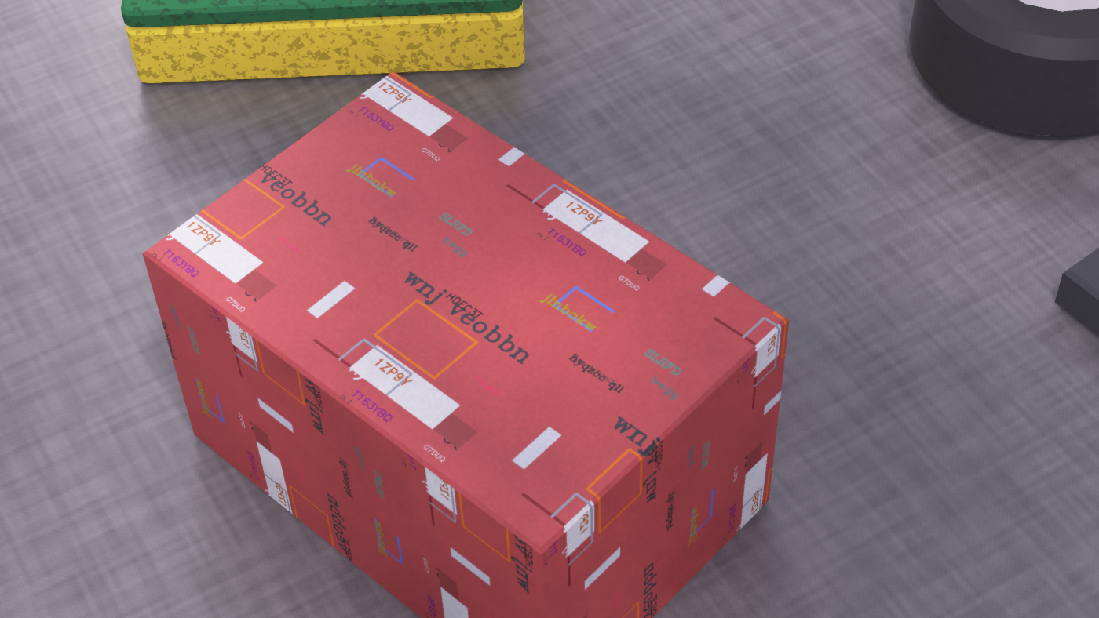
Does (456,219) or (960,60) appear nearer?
(456,219)

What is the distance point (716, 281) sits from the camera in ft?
1.278

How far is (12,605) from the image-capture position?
1.381ft

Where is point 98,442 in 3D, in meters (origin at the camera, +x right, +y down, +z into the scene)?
(-0.109, 0.032, 0.450)

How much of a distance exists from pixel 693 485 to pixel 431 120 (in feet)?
0.339

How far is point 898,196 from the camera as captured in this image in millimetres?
496

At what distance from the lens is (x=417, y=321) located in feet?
1.262

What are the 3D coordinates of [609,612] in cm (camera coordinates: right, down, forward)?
(1.3, 6.4, 39.1)

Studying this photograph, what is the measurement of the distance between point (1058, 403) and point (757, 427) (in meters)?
0.092

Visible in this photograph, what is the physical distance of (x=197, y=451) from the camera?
0.448 meters

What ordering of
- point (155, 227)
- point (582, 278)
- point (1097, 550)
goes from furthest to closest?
point (155, 227) → point (1097, 550) → point (582, 278)

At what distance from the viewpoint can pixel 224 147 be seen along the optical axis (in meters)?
0.514

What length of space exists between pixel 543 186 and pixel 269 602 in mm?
112

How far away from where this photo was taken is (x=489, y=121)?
0.518 metres

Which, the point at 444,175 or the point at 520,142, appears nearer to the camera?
the point at 444,175

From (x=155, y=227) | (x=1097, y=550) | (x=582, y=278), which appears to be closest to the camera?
(x=582, y=278)

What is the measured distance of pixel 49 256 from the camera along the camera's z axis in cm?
49.0

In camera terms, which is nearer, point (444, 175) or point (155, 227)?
point (444, 175)

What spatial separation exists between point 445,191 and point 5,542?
0.434 ft

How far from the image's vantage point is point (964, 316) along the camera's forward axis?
46.9cm

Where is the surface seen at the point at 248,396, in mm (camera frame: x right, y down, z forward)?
(-66, 19, 407)

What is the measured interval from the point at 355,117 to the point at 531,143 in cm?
9.6

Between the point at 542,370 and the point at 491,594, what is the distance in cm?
4.7
